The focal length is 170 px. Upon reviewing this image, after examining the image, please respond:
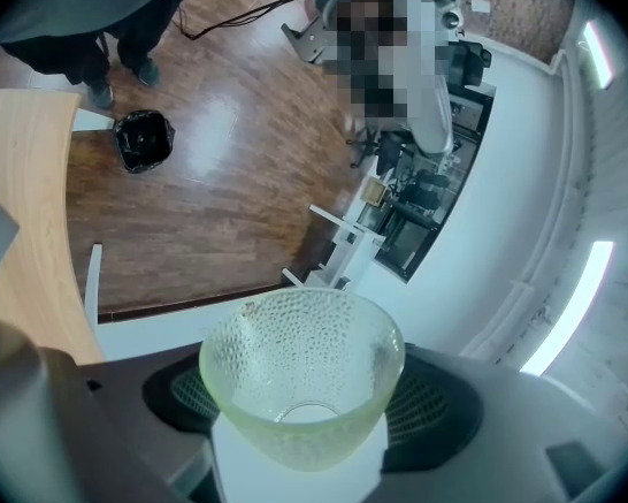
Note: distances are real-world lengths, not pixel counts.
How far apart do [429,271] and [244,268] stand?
85.35 inches

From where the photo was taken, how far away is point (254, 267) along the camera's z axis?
5.632ft

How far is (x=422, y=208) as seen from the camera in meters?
2.47

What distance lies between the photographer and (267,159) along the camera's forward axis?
119.7 centimetres

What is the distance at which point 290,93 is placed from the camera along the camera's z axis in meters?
1.01

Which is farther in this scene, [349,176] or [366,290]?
[366,290]

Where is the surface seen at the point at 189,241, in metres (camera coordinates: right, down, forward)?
(-0.864, -0.076, 1.050)

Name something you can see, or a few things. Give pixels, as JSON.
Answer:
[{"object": "pale yellow-green dimpled cup", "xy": [301, 364]}]

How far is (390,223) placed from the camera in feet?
8.96

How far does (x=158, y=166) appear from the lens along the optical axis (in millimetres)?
688

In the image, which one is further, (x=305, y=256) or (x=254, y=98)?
(x=305, y=256)

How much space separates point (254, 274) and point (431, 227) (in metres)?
2.31

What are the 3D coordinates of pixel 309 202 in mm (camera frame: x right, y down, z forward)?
(-40, -526, 1822)

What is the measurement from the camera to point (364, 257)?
1.87 meters

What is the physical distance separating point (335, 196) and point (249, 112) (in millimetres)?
1415

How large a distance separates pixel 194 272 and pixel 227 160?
34.25 inches

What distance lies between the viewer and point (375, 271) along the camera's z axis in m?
2.36
